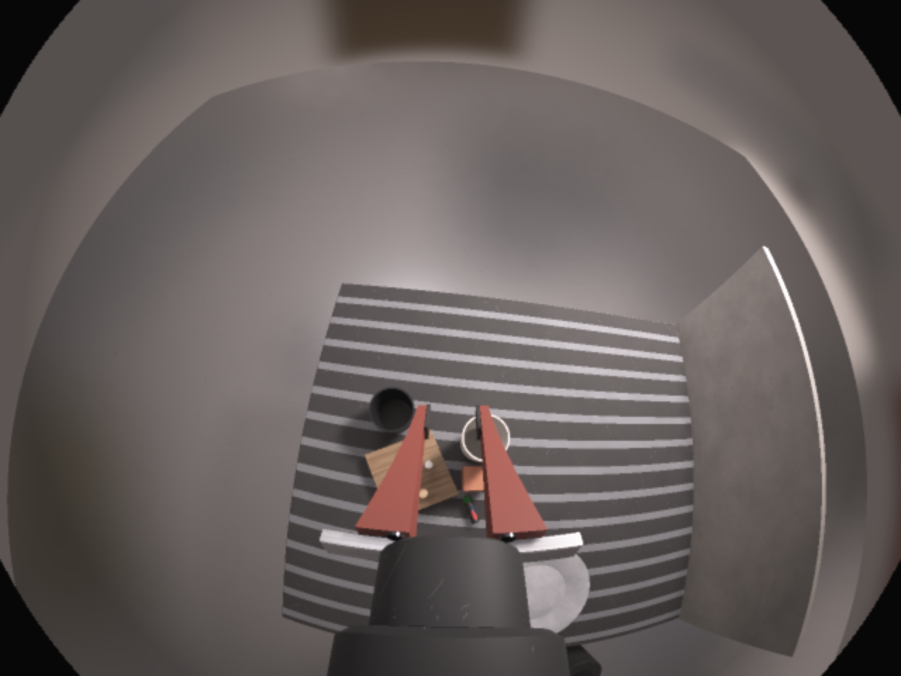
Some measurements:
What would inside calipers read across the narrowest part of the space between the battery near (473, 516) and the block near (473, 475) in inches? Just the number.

0.4

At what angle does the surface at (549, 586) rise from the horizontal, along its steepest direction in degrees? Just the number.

0

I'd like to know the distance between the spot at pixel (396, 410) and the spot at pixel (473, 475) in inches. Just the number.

7.0

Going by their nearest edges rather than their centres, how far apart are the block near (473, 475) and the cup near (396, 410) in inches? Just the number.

4.3

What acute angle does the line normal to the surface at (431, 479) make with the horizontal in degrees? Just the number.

90

